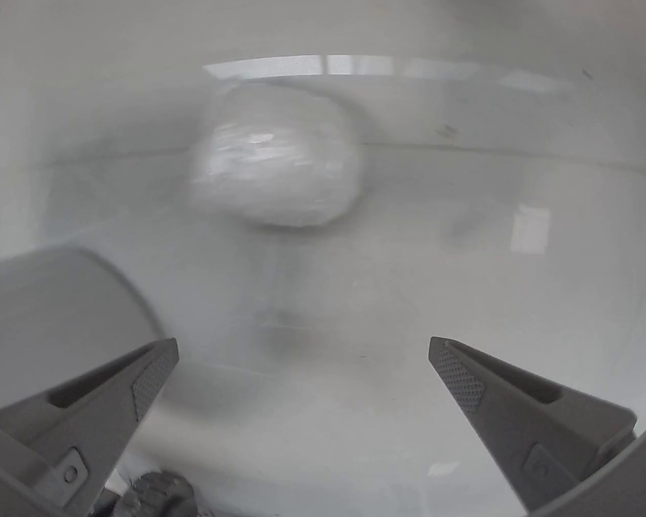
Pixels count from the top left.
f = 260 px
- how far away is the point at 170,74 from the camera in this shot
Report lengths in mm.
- 130 mm
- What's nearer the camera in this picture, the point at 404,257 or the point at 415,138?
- the point at 415,138
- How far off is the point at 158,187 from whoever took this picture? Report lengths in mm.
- 158 mm
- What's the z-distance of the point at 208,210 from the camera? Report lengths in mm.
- 162 mm
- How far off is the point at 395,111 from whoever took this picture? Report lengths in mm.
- 136 mm
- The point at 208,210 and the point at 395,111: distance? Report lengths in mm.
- 132 mm
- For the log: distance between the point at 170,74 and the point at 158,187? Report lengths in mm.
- 78 mm
